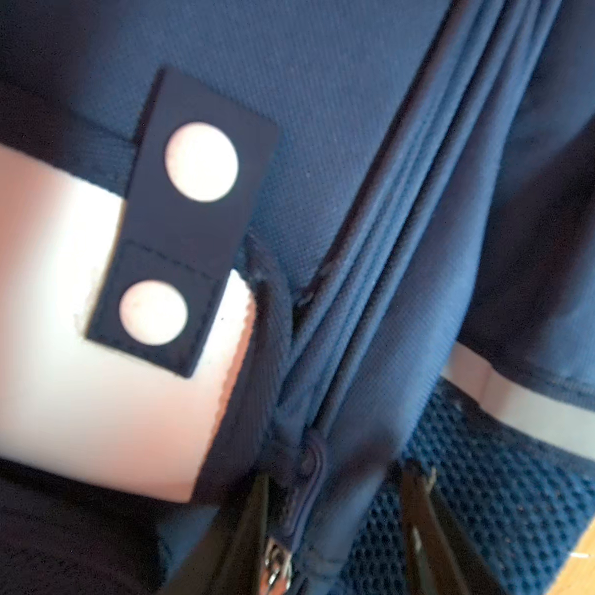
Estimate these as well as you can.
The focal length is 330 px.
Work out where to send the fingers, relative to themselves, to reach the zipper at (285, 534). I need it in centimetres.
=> Left: 1.1 centimetres, down: 0.6 centimetres and back: 1.0 centimetres
